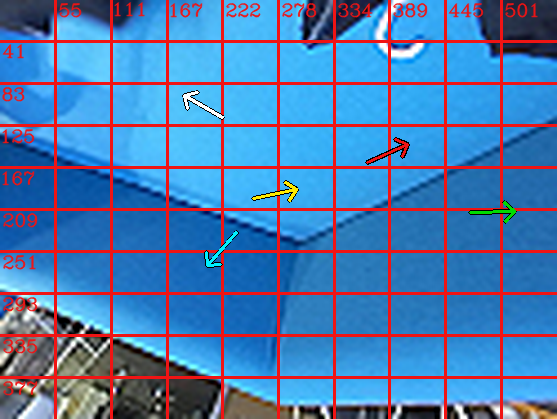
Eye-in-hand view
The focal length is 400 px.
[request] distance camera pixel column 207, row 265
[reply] 0.902 m
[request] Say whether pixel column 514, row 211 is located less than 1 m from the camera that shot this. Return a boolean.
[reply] True
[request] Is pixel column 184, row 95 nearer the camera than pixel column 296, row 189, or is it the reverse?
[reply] Pixel column 184, row 95
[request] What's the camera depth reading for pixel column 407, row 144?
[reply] 0.661 m
